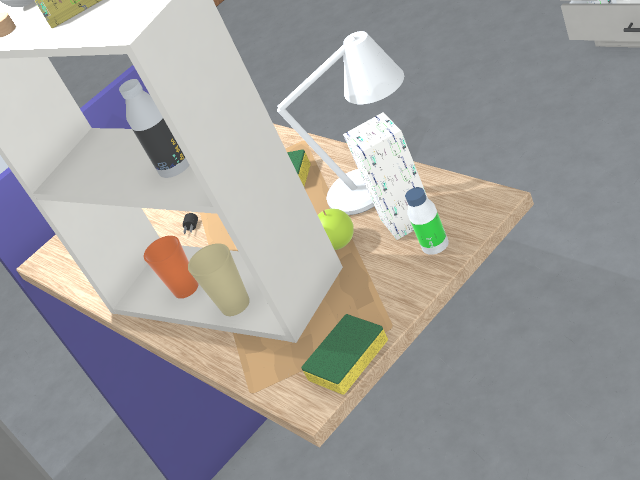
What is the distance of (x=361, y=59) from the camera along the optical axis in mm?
1662

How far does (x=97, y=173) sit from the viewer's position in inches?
64.70

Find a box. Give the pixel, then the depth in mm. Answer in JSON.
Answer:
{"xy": [385, 170], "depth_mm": 1636}

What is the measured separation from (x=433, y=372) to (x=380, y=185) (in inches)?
40.32

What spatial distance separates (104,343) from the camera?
2255mm

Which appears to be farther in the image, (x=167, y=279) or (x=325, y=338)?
(x=167, y=279)

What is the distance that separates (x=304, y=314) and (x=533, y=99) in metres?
1.819

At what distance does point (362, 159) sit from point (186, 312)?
15.74 inches

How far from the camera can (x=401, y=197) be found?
1673 mm

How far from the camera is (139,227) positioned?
1871mm

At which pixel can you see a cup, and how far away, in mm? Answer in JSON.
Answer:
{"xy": [220, 278], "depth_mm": 1643}

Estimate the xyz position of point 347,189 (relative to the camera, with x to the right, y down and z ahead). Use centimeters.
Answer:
(4.7, -8.7, 183.2)

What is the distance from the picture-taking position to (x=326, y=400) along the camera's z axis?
1.512m

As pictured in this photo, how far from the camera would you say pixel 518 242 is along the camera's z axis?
279.6 cm

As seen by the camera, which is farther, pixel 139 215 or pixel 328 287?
pixel 139 215

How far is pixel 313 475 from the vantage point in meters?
2.471

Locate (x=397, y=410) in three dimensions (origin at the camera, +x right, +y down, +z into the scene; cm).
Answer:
(18.4, 40.5, 252.3)

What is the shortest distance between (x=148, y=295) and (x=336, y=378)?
1.543 feet

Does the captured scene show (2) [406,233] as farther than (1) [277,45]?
No
